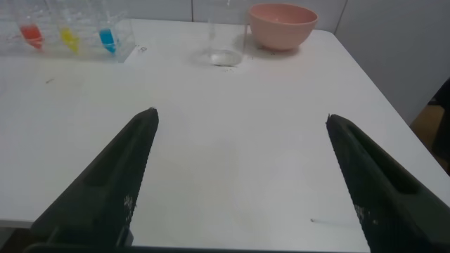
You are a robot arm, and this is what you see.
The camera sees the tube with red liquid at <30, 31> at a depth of 16.8 inches.
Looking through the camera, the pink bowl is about 17.3 inches away.
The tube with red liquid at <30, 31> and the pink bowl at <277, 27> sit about 18.5 inches from each other.
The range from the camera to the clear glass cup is 17.6 inches.
